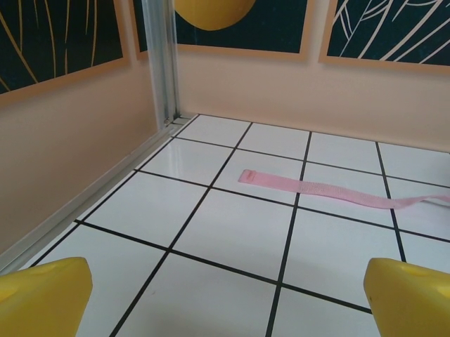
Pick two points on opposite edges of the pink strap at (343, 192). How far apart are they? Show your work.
True span ≈ 20.2 cm
Opposite edges: (239, 179), (417, 202)
Apparent span = √((417 − 239)² + (202 − 179)²) = 179 px
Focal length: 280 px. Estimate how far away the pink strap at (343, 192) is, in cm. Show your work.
Distance from the camera = focal length × true span ÷ apparent span = 280 × 20.2 ÷ 179 = 31.6 cm
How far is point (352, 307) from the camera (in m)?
0.206
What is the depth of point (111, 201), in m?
0.302
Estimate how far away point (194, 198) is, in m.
0.310
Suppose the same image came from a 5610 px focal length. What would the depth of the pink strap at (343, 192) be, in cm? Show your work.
Distance from the camera = focal length × true span ÷ apparent span = 5610 × 20.2 ÷ 179 = 633.1 cm
